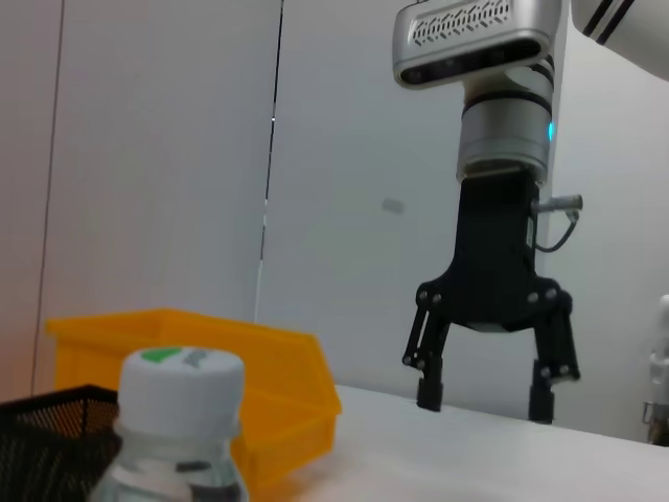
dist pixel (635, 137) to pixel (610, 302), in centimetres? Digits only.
61.3

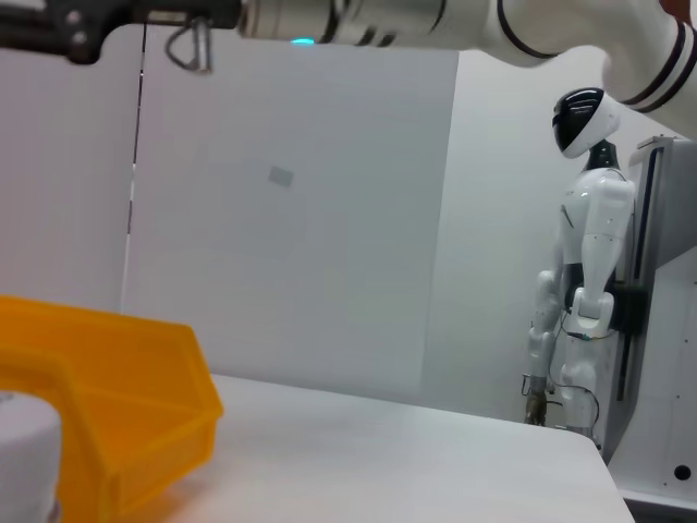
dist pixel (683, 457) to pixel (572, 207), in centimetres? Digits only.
76.6

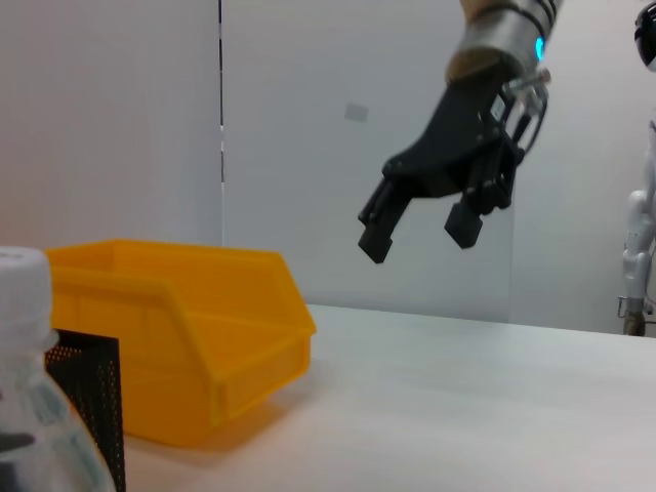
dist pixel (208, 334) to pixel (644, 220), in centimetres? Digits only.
193.9

